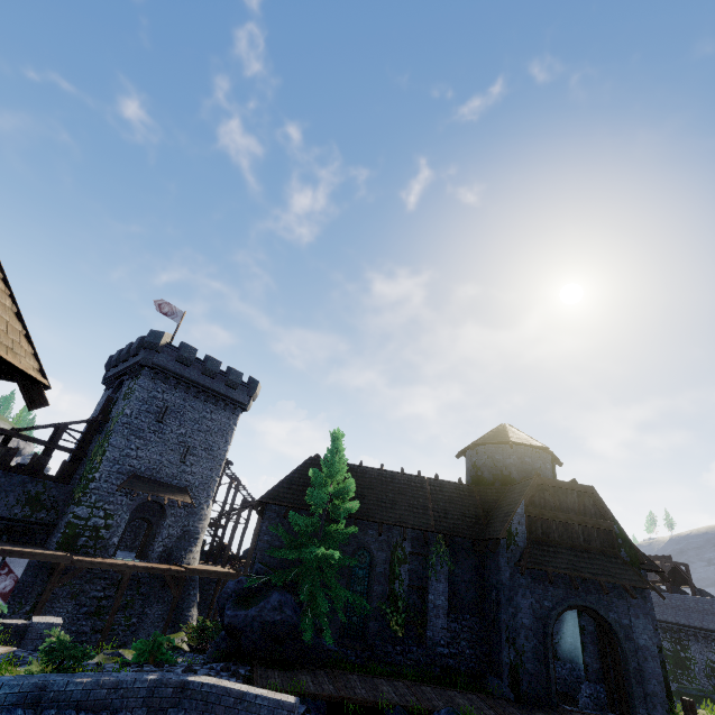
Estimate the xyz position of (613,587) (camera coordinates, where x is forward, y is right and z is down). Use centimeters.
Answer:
(1636, 1168, 1059)

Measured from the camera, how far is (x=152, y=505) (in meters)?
29.1

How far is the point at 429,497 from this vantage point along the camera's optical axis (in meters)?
21.0

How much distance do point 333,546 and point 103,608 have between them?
19.6 meters

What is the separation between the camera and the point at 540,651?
1496 centimetres

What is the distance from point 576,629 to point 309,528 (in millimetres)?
19912

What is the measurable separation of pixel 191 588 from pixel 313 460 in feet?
56.5

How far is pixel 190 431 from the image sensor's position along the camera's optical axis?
31.9 metres

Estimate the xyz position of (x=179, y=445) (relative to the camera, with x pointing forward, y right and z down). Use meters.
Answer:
(30.92, -15.42, 7.71)

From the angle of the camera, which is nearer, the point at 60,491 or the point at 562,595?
the point at 562,595

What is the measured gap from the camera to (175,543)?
28.9 meters

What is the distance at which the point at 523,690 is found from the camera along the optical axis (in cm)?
1424

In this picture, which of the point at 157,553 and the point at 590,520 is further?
the point at 157,553

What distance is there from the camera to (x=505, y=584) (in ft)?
53.3

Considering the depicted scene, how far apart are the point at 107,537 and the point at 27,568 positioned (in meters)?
4.32

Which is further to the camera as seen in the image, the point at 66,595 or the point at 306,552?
the point at 66,595

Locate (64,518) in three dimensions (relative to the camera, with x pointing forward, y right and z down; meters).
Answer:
(25.07, -20.56, 11.38)

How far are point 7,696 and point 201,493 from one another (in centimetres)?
2542

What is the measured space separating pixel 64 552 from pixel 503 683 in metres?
26.0

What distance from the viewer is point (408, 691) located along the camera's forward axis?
13.1m

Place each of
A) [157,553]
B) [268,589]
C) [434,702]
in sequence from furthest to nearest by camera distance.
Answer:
1. [157,553]
2. [268,589]
3. [434,702]

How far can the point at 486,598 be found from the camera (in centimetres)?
1823

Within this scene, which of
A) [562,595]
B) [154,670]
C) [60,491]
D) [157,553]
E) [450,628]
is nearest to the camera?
[154,670]
